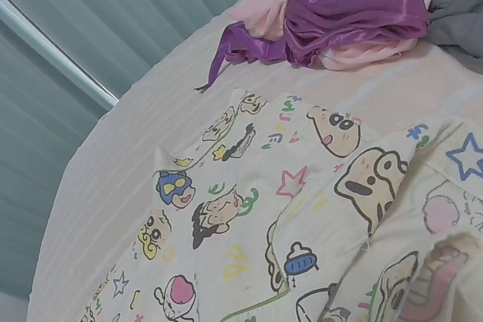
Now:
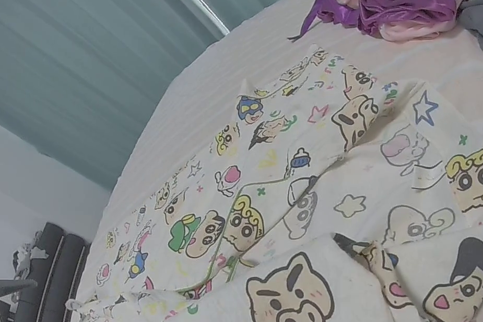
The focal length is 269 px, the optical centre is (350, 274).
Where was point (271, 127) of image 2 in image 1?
[217, 209]
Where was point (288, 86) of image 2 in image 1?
[218, 148]
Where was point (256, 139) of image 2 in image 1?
[200, 231]
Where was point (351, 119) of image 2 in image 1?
[366, 186]
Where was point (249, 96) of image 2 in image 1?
[170, 169]
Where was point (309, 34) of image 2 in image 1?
[221, 80]
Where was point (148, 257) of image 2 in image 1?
out of view
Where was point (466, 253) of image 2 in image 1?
out of view
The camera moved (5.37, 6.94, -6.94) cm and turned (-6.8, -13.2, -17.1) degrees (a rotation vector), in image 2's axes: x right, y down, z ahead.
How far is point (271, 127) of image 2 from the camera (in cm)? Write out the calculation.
In image 1: (217, 209)
Lens distortion: too large to triangulate
Depth by eye ≈ 27.3 cm
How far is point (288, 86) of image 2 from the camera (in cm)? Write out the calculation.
In image 1: (218, 148)
Lens distortion: too large to triangulate
Depth by eye ≈ 31.1 cm
